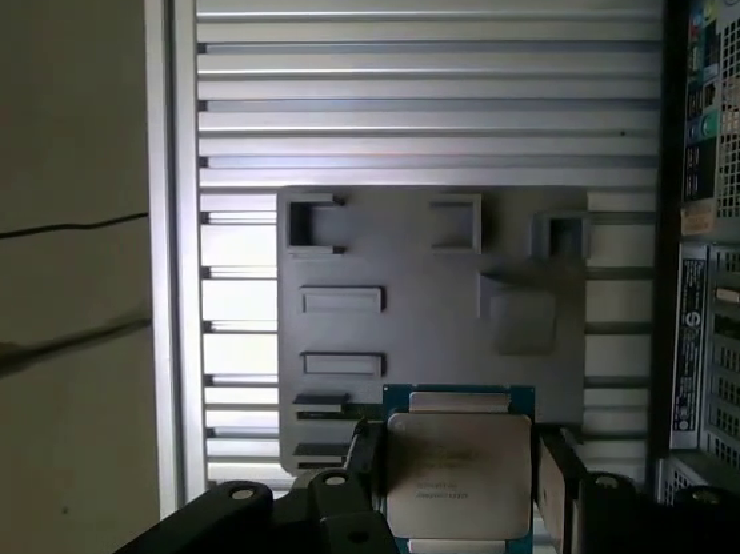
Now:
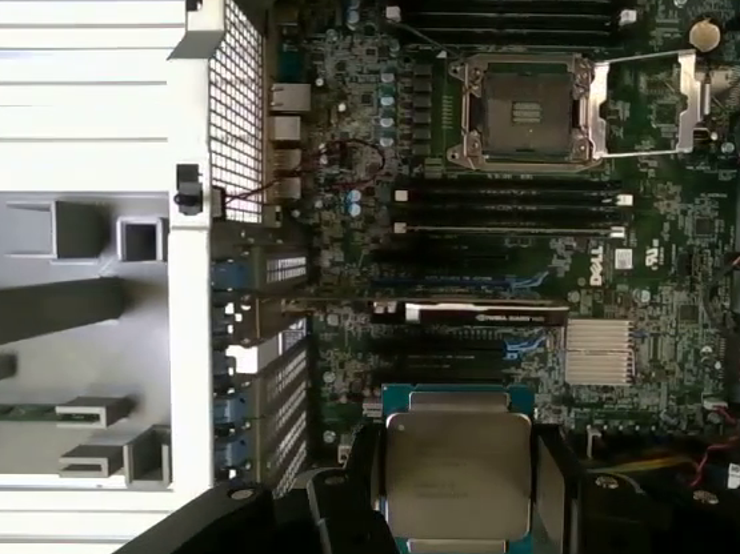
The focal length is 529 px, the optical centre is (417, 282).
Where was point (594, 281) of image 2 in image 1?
out of view
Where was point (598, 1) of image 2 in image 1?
out of view
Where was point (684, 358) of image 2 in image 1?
out of view
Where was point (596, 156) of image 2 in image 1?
out of view
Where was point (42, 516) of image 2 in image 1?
hidden
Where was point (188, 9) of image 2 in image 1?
out of view
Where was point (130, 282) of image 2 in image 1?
[511, 279]
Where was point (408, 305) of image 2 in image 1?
out of view
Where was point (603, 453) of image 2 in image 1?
out of view
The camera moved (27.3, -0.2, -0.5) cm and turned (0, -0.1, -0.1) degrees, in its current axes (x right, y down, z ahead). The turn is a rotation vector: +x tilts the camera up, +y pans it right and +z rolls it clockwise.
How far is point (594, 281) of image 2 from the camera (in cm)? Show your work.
In image 1: out of view, so can't triangulate
Depth by eye ~ 35.7 cm
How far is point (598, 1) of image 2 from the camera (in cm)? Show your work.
In image 1: out of view, so can't triangulate
Depth by eye ~ 34.1 cm
